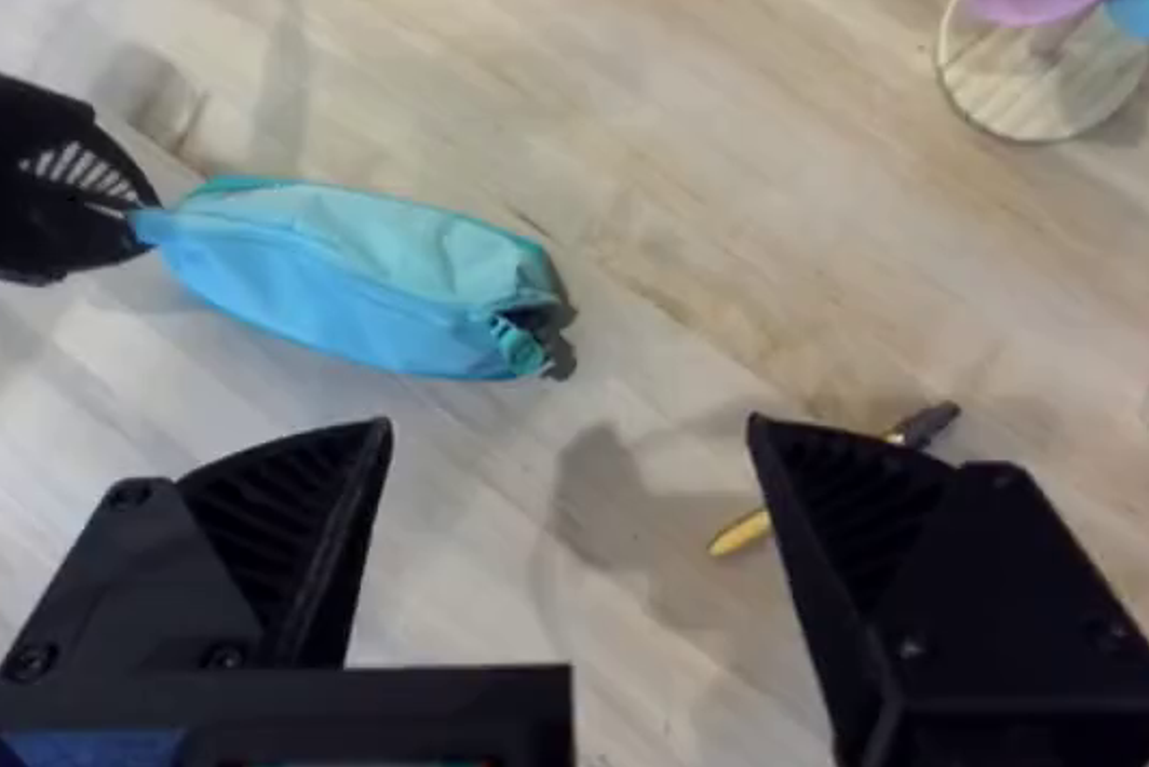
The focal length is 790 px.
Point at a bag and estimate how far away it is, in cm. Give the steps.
Pixel: (370, 275)
Edge pixels: (130, 218), (549, 323)
Span in pixels = √((549 − 130)² + (323 − 218)²) = 432 px
Physical span ≈ 21.3 cm
Distance from the camera = focal length × physical span / span in pixels = 790 × 21.3 / 432 = 39.0 cm
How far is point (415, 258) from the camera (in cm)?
37.7
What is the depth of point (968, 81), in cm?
41.2
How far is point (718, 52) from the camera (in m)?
0.440
